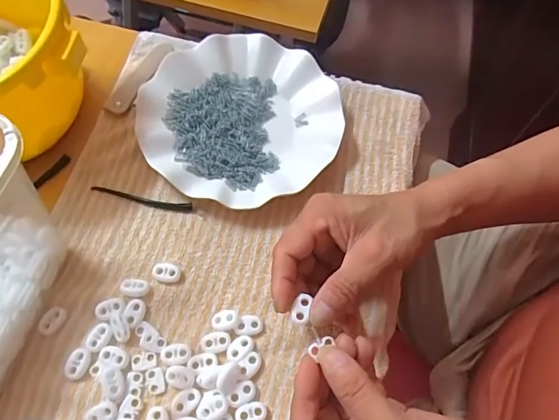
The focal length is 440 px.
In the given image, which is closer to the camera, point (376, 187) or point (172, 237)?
point (172, 237)

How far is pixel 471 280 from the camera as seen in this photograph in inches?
17.40

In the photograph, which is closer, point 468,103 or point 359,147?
point 359,147

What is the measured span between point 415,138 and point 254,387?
0.905 feet

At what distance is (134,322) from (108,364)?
0.034 m

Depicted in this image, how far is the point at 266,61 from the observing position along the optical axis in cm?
44.4

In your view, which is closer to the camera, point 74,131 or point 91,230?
point 91,230

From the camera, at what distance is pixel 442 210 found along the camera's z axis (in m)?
0.314

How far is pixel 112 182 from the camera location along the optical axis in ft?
1.268

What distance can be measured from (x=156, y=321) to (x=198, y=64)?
0.819 feet

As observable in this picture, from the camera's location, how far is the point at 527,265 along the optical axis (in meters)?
0.427

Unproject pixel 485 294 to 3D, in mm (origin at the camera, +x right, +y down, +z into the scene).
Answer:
(207, 85, 438)

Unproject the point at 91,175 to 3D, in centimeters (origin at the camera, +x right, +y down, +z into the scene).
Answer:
(-16.8, -3.1, 39.0)

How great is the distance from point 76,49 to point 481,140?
763 mm

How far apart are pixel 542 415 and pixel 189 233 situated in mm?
300

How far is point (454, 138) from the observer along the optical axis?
34.61 inches

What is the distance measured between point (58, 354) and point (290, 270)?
186 mm

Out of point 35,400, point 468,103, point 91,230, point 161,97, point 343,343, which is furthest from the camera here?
point 468,103

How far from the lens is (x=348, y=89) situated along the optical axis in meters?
0.448

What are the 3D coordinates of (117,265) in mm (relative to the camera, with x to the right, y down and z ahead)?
(-132, 45, 353)

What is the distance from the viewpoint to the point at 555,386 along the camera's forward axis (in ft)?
1.005

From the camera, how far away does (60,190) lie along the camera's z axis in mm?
381

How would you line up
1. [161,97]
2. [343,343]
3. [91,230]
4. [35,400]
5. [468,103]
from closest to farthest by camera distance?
[343,343] < [35,400] < [91,230] < [161,97] < [468,103]
